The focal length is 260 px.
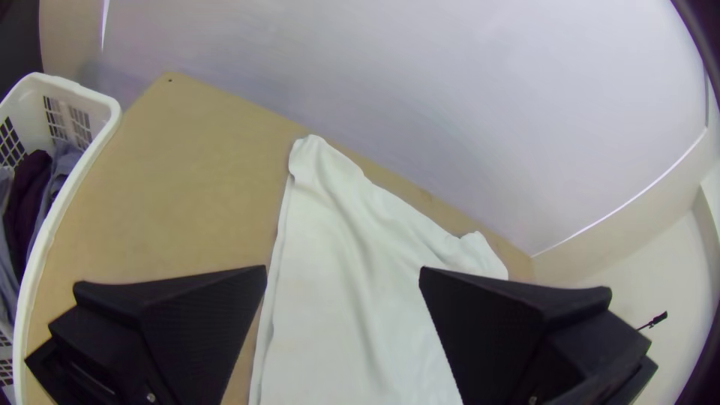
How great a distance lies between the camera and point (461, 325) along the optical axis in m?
0.073

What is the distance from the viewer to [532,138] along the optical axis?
1.696ft

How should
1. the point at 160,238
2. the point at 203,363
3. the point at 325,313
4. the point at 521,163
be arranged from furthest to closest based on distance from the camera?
the point at 521,163
the point at 325,313
the point at 160,238
the point at 203,363

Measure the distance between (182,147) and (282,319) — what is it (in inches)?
10.77

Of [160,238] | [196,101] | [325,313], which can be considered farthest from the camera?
[196,101]

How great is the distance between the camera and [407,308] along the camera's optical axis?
38.2cm

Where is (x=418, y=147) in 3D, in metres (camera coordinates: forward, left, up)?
(0.614, -0.190, 0.150)

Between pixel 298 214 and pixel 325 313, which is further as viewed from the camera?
pixel 298 214

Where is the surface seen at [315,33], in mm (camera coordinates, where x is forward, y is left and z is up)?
(413, 50, 333)

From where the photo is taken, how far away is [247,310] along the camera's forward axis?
8.8 centimetres

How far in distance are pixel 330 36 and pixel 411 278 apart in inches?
18.25

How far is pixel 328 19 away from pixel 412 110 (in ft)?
0.879

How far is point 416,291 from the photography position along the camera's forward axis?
15.81 inches

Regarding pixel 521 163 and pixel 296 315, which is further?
pixel 521 163

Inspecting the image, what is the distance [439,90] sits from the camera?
1.573 ft

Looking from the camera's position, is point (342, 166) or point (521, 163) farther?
point (521, 163)

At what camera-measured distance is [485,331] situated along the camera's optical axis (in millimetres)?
61

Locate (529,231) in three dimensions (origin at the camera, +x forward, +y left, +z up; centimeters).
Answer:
(83.9, -75.7, -9.6)

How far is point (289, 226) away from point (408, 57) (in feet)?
1.270

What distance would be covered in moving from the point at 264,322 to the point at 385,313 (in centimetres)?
17.9

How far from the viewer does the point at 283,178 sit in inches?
15.11

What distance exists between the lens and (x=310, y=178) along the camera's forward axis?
40.4 centimetres

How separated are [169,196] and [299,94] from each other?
366mm
